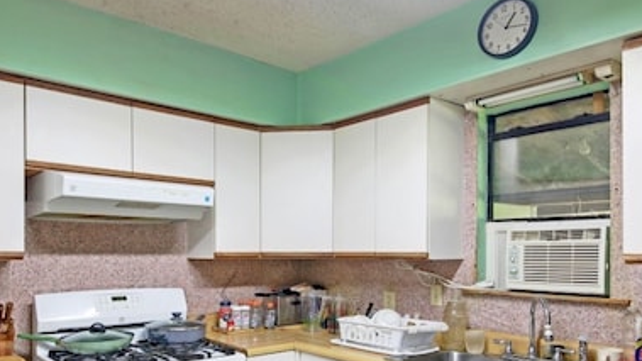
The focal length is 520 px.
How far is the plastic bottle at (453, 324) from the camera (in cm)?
264.8
